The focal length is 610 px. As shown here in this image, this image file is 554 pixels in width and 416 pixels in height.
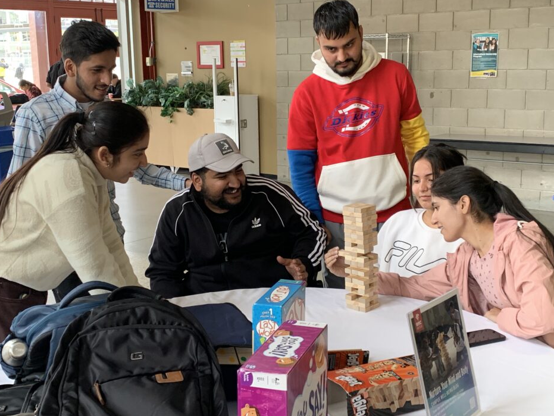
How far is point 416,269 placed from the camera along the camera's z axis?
2252mm

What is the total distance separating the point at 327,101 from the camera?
2572mm

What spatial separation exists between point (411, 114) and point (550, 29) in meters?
3.76

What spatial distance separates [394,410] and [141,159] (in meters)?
1.07

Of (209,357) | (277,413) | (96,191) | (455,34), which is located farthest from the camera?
(455,34)

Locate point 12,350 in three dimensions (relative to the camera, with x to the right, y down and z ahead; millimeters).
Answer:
(-537, 290, 1242)

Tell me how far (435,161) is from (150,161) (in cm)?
702

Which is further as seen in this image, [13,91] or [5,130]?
[13,91]

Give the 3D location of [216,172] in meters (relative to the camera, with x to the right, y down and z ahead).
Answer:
(-0.22, -0.13, 2.29)

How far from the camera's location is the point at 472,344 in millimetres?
1577

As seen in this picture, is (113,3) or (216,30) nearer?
(216,30)

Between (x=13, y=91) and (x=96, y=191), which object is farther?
(x=13, y=91)

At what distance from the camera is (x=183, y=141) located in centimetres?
843

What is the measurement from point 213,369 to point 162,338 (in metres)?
0.11

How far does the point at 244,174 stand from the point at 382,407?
1.31m

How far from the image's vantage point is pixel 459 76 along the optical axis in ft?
20.3

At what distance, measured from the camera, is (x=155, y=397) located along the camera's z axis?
105 cm

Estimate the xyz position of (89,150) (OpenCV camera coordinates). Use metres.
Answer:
(-0.54, -0.17, 1.77)

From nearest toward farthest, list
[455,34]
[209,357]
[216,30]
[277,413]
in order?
1. [277,413]
2. [209,357]
3. [455,34]
4. [216,30]

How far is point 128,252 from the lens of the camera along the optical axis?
4.95 metres

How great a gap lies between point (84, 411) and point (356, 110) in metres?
1.80

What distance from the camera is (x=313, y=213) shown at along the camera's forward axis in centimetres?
262

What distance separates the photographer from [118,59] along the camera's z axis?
9.97 metres
